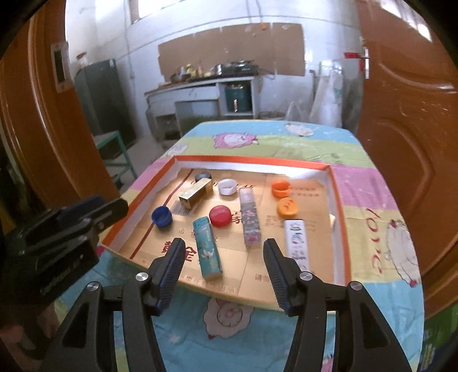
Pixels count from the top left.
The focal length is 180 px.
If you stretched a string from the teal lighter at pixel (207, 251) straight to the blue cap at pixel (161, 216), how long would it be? Approximately 10.0cm.
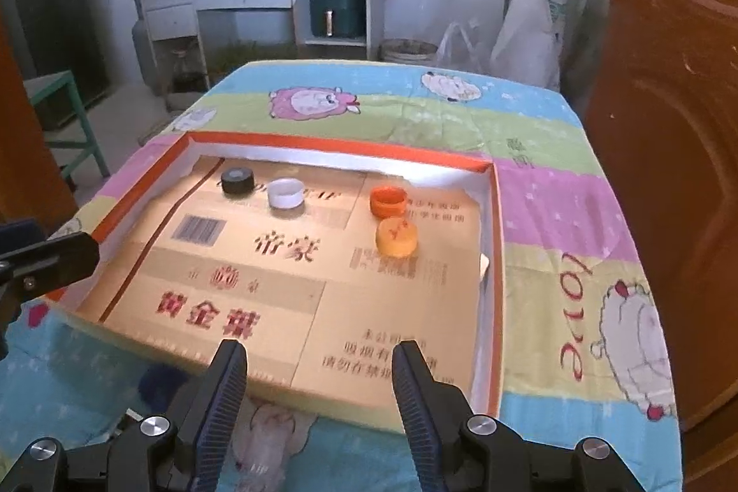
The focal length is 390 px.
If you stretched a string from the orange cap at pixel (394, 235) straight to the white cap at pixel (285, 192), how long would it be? Approximately 10.1cm.
